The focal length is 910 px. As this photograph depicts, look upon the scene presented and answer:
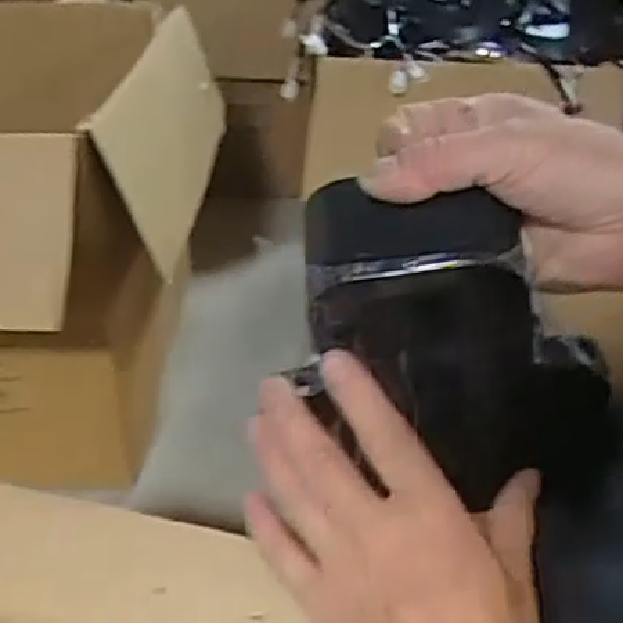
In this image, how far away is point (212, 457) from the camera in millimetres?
1339

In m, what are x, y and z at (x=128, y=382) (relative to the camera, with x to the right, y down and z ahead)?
(-0.238, 0.093, 1.198)

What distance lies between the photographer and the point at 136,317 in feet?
3.81

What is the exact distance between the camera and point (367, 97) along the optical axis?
4.101 feet

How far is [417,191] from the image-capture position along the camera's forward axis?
380mm

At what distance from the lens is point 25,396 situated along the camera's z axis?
1.19 metres

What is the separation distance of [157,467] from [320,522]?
0.93 meters

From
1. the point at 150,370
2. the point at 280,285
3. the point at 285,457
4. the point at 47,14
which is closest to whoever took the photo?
the point at 285,457

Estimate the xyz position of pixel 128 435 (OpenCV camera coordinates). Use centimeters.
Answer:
(-24.6, 16.6, 123.8)

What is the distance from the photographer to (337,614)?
374 millimetres

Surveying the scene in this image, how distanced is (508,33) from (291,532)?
1042 millimetres

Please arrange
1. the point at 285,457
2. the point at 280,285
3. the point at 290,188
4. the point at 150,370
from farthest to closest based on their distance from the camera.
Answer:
the point at 290,188, the point at 280,285, the point at 150,370, the point at 285,457

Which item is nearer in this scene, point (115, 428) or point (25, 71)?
point (115, 428)

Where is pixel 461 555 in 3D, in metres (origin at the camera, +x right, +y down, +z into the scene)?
(0.060, 0.097, 0.362)

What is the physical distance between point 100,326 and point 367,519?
2.686 feet

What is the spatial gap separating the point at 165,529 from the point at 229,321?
0.92 m

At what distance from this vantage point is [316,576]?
0.39 meters

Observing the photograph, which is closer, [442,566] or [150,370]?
[442,566]

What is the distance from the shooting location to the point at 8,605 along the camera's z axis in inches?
24.30

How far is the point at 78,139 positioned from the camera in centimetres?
96.6

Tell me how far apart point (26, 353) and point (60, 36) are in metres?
0.66

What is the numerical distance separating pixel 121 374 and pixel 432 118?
2.801ft
